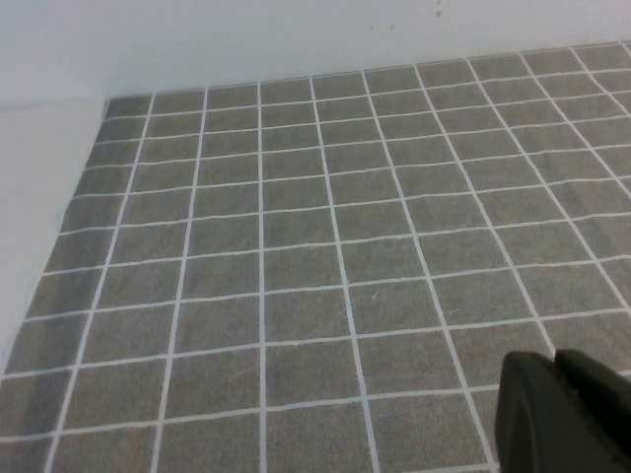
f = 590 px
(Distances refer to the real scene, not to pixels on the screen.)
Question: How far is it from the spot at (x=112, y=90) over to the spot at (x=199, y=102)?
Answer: 9.2 centimeters

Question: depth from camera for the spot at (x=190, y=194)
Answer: 45.0 centimeters

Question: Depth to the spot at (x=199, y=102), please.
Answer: 57.0 centimeters

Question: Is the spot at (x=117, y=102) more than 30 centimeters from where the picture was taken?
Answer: yep

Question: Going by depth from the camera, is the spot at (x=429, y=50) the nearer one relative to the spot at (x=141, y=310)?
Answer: nope

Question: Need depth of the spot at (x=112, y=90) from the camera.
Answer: 58.9 centimeters

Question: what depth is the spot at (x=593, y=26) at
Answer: 59.3 centimeters

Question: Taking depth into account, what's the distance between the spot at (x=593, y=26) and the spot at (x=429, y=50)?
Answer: 16.2 centimeters

